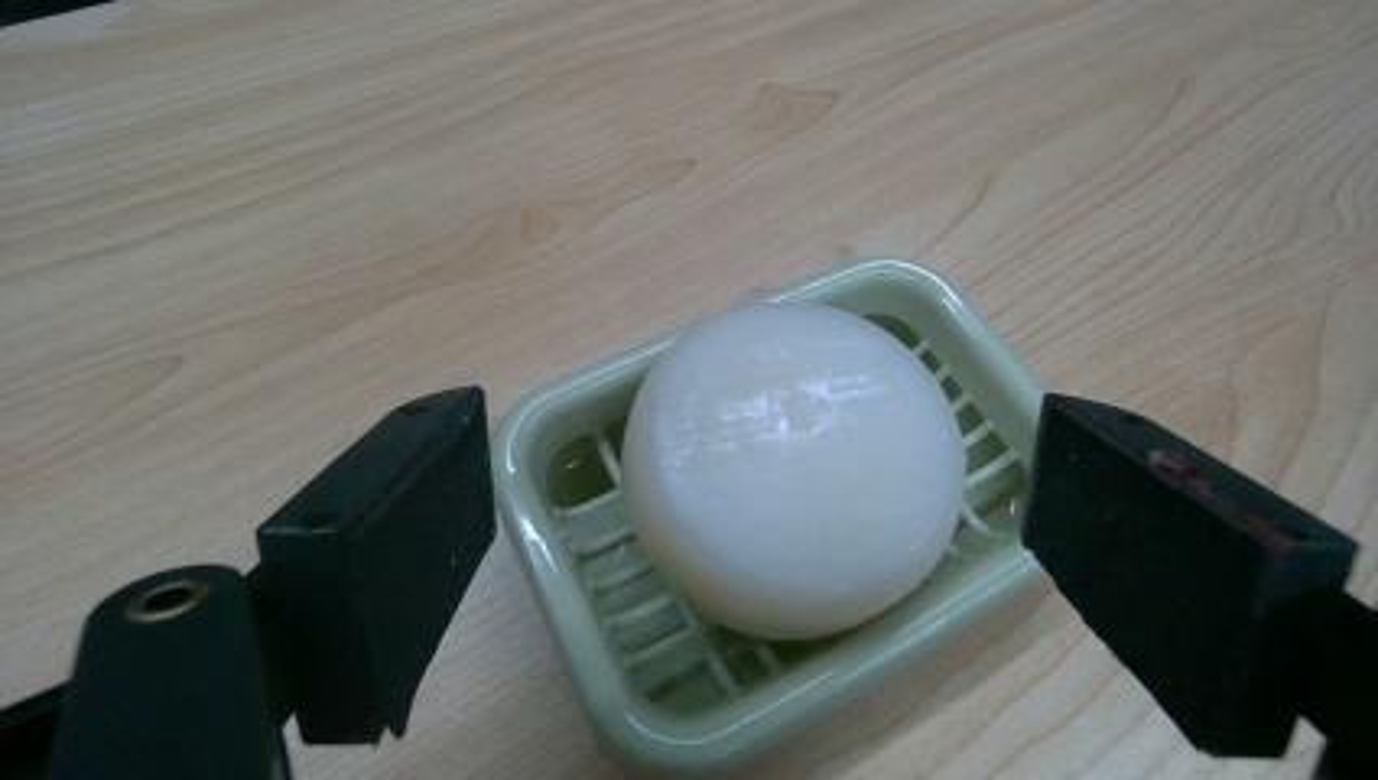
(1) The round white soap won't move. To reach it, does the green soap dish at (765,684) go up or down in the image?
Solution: up
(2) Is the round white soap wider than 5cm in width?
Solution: yes
